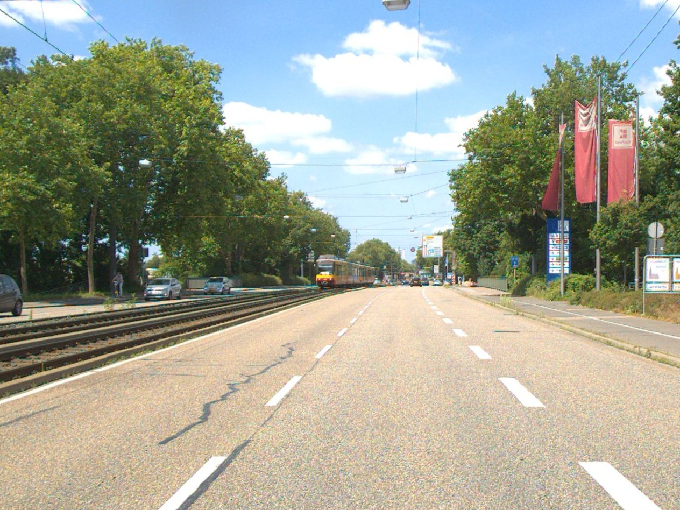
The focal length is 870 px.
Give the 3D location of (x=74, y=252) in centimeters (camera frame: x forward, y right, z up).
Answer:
(7005, -2065, 17)

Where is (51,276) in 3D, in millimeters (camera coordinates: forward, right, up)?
(71488, -22835, -1655)

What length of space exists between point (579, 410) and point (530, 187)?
46003mm

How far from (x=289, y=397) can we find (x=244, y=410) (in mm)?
1070

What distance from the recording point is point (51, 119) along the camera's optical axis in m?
57.8

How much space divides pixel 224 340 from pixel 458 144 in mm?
41193

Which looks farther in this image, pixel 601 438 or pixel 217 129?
pixel 217 129

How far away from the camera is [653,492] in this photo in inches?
234

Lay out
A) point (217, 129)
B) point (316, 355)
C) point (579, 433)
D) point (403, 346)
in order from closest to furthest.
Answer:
point (579, 433)
point (316, 355)
point (403, 346)
point (217, 129)

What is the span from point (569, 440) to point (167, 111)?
58.3 metres

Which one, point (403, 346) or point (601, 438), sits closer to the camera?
point (601, 438)

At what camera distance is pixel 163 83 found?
69868 mm

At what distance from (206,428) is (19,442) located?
167 centimetres

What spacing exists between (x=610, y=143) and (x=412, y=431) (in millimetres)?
37768

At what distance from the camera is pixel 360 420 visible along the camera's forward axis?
9.08m

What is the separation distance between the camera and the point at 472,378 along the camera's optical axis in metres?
12.5

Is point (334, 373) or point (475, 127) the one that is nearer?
point (334, 373)

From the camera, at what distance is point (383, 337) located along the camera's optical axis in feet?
69.2

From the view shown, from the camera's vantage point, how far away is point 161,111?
6295cm

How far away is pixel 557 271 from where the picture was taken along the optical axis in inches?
2130

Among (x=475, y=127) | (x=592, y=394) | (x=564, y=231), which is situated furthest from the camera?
(x=475, y=127)

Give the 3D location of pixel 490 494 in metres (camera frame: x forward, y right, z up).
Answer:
(5.92, 1.04, -1.58)

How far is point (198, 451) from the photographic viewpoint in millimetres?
7657
